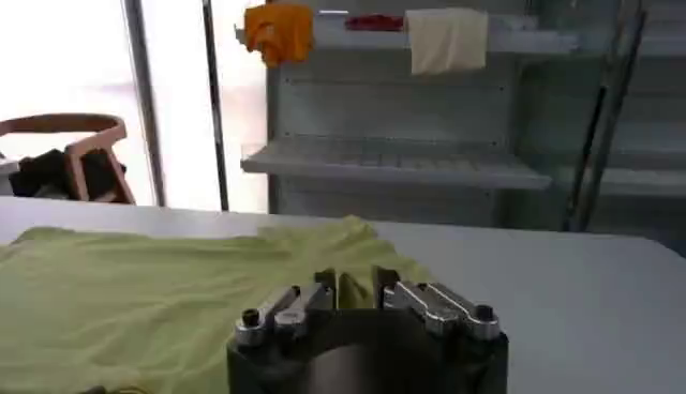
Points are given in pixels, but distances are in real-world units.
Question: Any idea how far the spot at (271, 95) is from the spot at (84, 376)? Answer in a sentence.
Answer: As the crow flies, the spot at (271, 95) to the spot at (84, 376) is 1258 millimeters.

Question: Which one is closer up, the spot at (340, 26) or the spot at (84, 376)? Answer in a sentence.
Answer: Between the spot at (340, 26) and the spot at (84, 376), the lens is nearest to the spot at (84, 376).

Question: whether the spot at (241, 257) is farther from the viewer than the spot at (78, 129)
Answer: No

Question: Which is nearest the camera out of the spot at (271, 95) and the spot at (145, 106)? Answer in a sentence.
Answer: For the spot at (271, 95) versus the spot at (145, 106), closer to the camera is the spot at (271, 95).

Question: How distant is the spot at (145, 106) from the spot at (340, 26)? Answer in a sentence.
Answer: Measured point to point, the spot at (340, 26) and the spot at (145, 106) are 1137 millimeters apart.

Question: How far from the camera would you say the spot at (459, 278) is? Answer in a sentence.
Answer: The range from the camera to the spot at (459, 278) is 387 millimeters.

